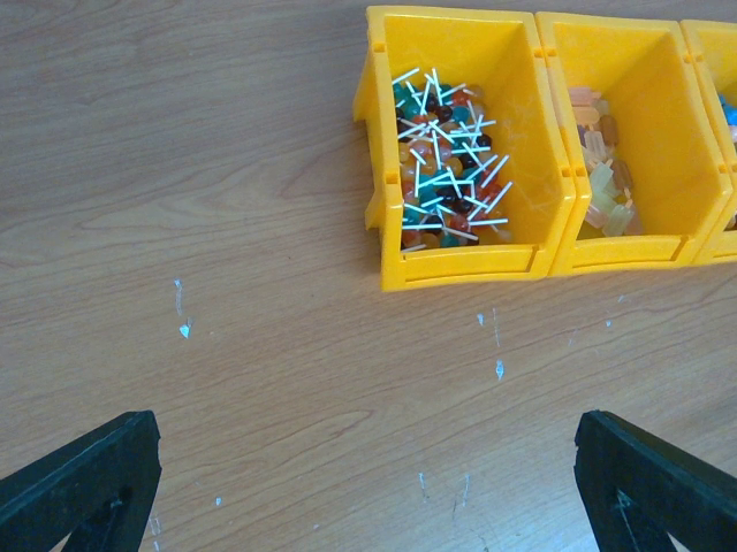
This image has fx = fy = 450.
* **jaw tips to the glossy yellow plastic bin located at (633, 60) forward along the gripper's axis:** 32.2 cm.
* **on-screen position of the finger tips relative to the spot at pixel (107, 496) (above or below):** Above.
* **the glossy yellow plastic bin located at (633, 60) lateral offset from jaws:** Right 21.1 cm.
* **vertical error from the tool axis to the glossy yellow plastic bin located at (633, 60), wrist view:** Up 8.0 cm.
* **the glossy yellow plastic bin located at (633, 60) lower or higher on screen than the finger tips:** Higher.
